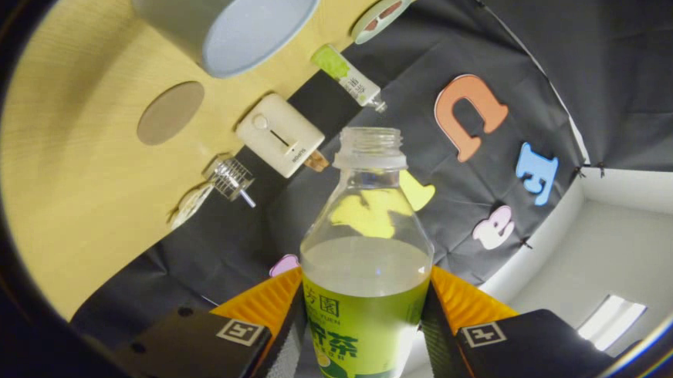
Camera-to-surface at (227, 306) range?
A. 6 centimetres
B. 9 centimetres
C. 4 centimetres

B.

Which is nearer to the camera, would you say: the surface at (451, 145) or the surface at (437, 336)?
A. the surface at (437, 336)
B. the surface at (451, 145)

A.

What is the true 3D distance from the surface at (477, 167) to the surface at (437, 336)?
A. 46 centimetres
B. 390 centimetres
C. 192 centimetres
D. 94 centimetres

D.

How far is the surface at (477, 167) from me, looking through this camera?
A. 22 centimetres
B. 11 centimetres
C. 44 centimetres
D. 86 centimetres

D.

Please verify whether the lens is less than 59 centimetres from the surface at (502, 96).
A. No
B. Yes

A.

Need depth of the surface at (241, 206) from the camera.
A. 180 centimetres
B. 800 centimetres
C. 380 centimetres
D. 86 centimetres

D.

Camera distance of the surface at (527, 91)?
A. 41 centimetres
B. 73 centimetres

B.

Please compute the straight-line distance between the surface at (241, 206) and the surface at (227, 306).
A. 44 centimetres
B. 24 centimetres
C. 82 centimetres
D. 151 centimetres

C.

